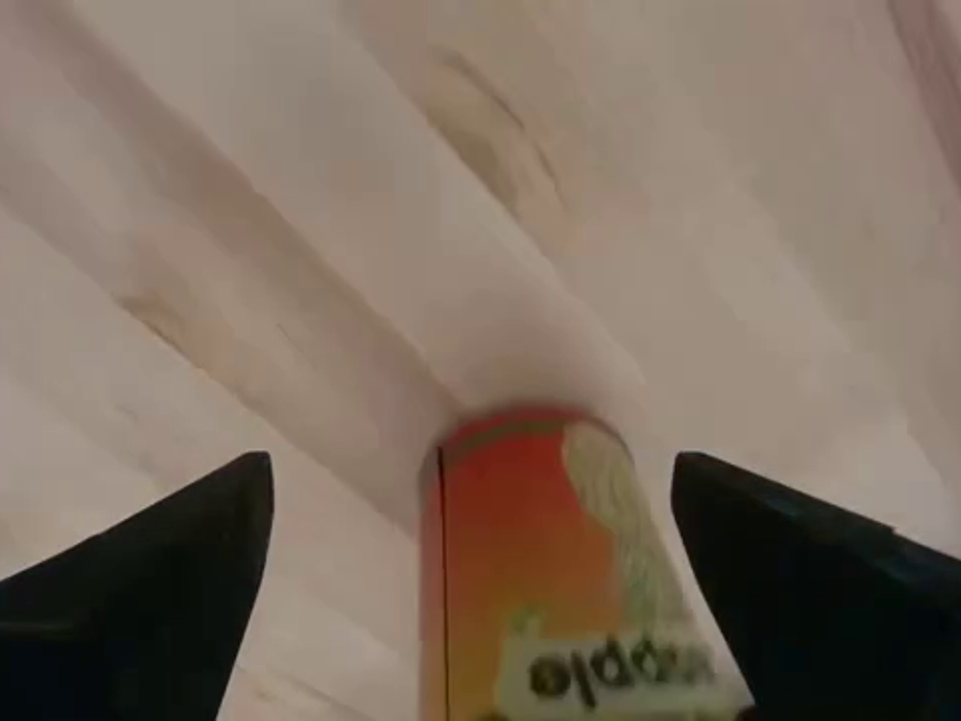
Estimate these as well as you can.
### From the camera, how far is the can at x=561, y=641?
12.2 cm.

### To line the hand up with the can at x=561, y=641, how far left or right, and how far up or down?
1.6 cm right, 3.6 cm down.

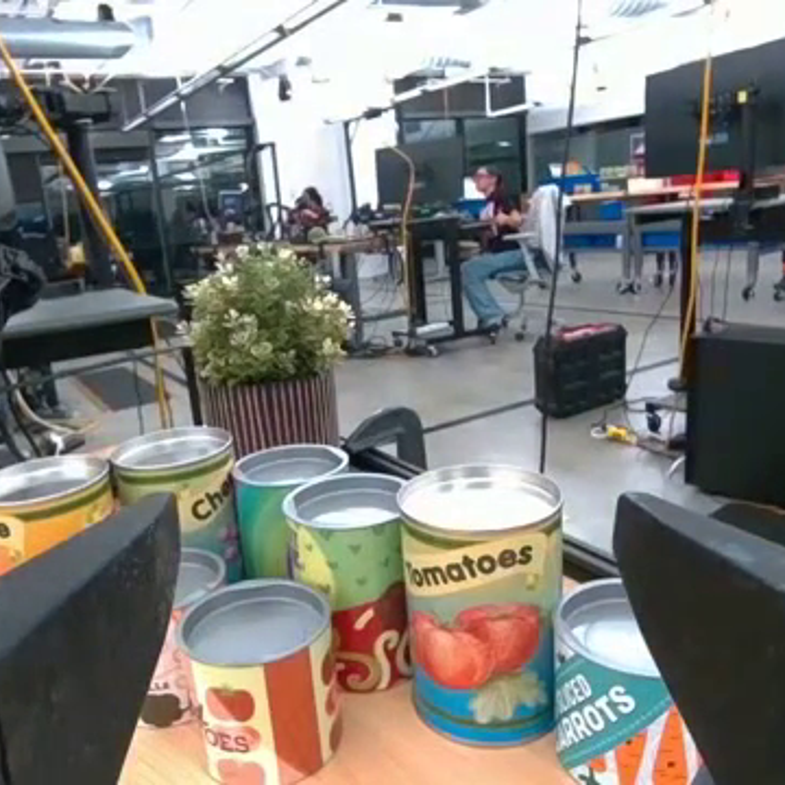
### From the camera, how far is the silver-topped can at x=275, y=469?
39.9 cm.

### To line the hand up with the red-and-cream can at x=168, y=705, how far left or right, and how far up or down?
8.9 cm left, 18.8 cm down.

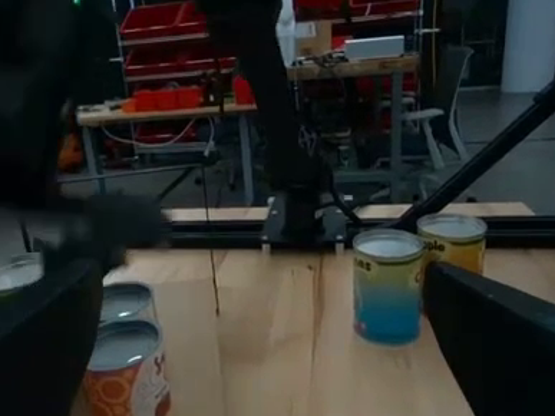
### From the camera, how far is the can at x=387, y=248?
44.7 cm.

